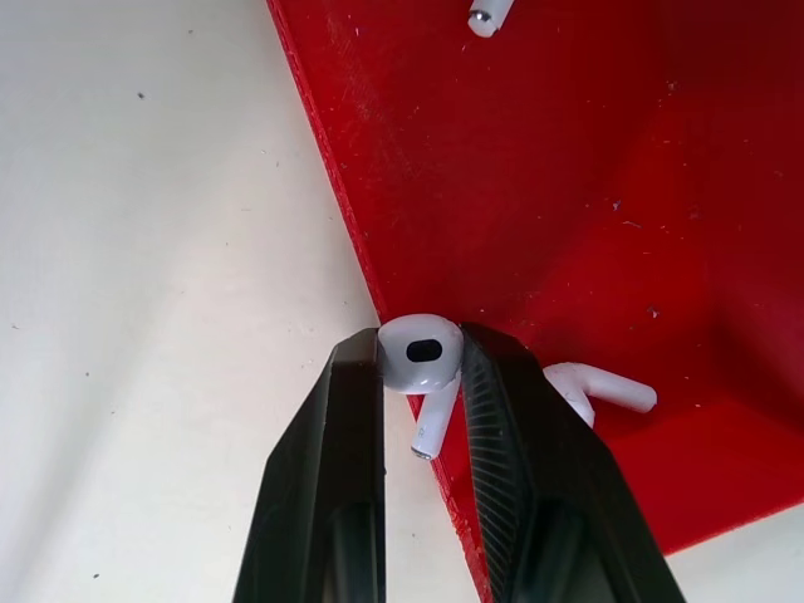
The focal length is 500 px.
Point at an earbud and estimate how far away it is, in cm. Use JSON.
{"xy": [420, 344], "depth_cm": 9.3}
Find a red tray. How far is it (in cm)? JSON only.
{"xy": [575, 181], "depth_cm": 10.1}
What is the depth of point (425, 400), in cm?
10.1
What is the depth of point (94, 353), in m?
0.104
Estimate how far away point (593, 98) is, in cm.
9.7
